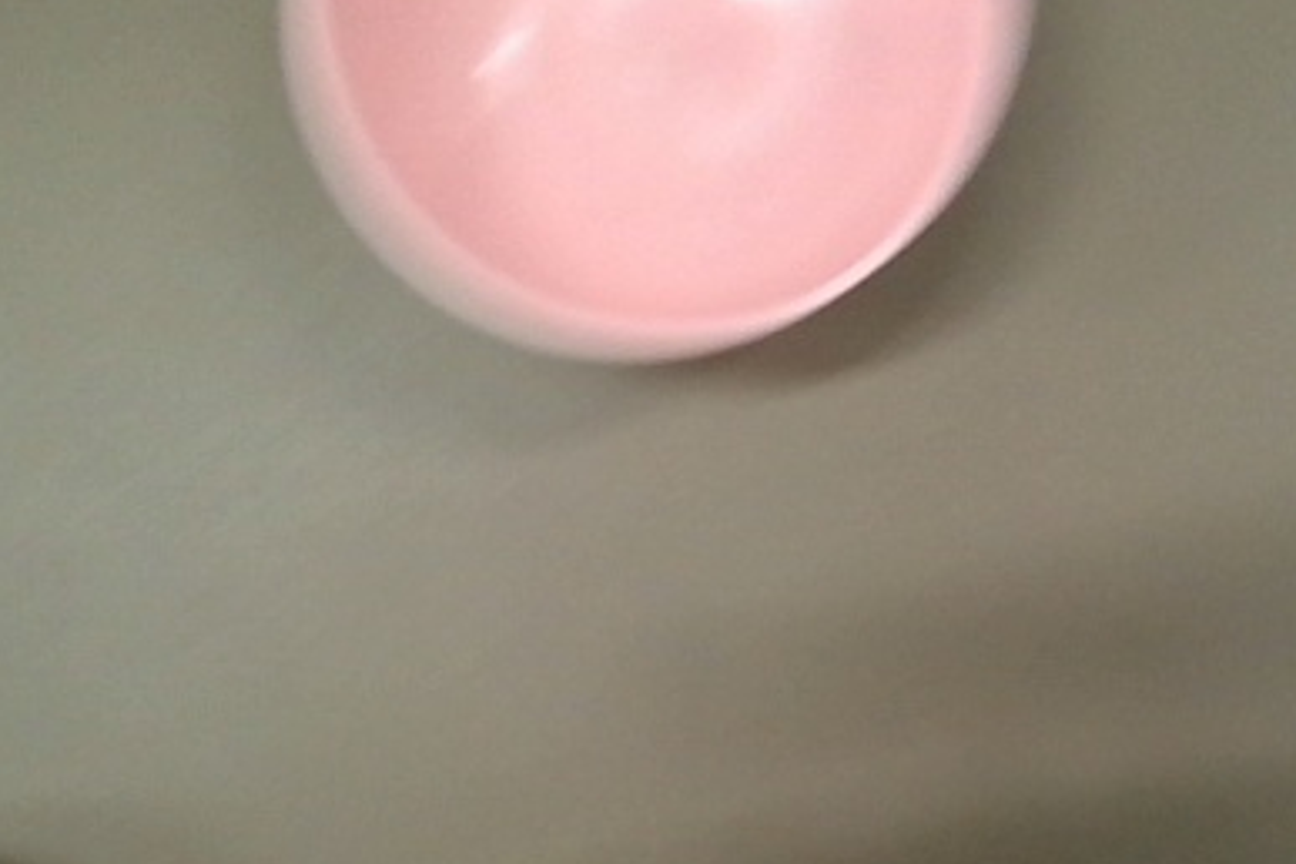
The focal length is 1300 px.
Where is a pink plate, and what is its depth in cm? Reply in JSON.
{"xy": [654, 31], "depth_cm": 29.2}
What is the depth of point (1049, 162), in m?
0.299
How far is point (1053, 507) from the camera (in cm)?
30.3
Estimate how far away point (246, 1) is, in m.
0.301
